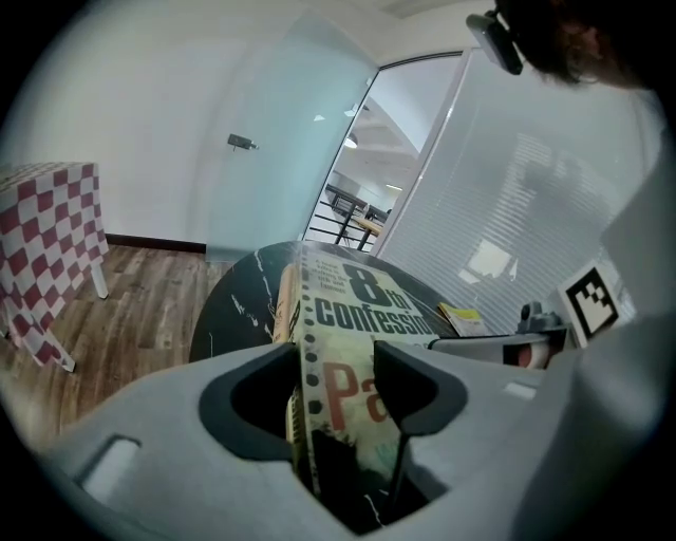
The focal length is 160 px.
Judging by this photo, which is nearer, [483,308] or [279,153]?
[483,308]

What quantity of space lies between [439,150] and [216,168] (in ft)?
4.688

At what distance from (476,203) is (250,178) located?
1436 mm

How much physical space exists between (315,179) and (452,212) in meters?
1.184

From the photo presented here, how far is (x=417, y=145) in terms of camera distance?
175.0cm

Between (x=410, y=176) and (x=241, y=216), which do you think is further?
(x=241, y=216)

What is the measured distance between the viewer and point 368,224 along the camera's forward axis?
5.368ft

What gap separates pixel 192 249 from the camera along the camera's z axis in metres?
1.072

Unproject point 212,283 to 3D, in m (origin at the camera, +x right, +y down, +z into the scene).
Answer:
(-0.922, 0.115, 0.999)

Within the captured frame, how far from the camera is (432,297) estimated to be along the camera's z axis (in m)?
0.520

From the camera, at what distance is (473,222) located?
55.7 centimetres

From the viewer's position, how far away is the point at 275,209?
4.303 ft

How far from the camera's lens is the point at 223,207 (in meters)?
1.046

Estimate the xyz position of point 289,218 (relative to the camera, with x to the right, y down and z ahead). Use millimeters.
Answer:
(-455, -476, 1442)

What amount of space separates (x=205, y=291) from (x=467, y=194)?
1.621 meters

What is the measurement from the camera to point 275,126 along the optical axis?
0.904 metres

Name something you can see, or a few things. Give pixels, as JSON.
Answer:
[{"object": "book", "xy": [354, 301]}]

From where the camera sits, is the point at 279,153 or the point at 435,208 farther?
the point at 279,153
